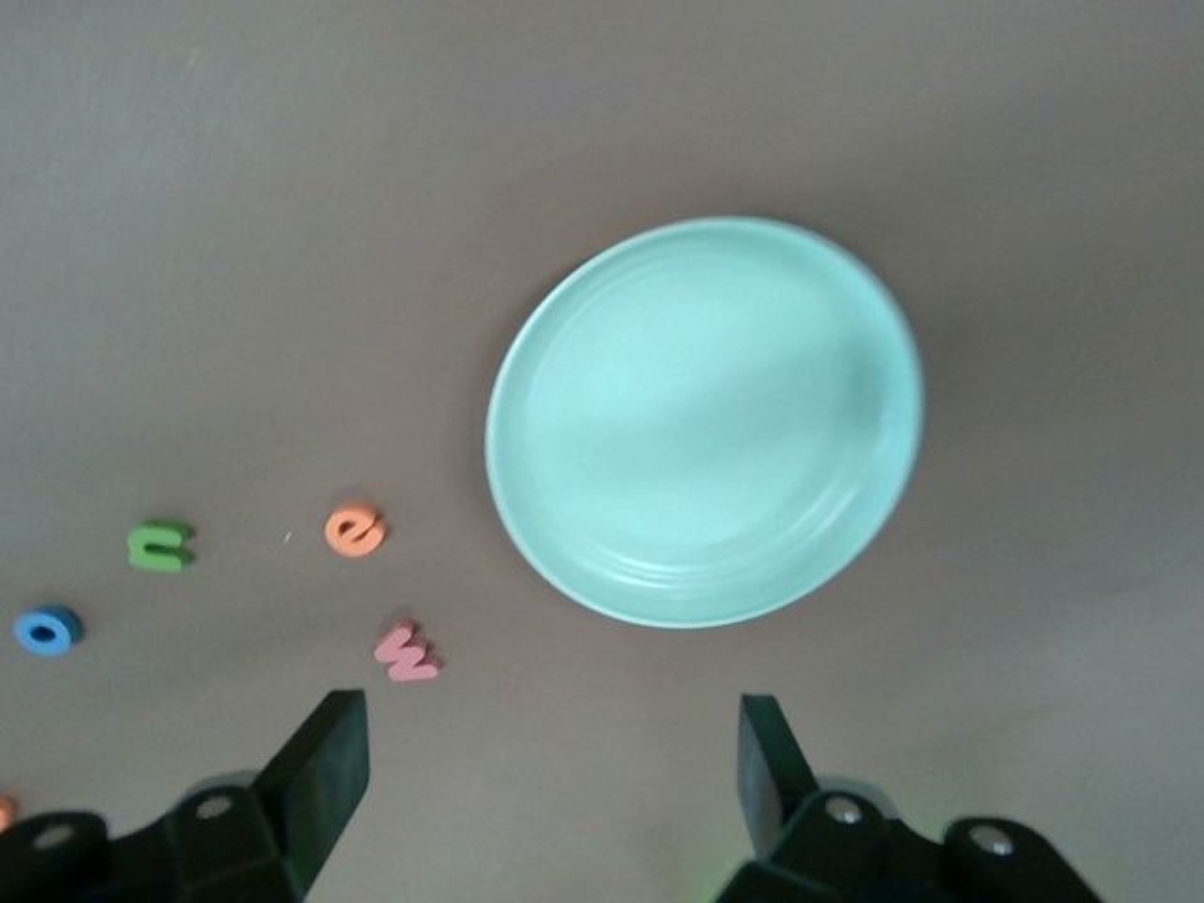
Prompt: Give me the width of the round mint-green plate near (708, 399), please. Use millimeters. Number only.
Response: 198

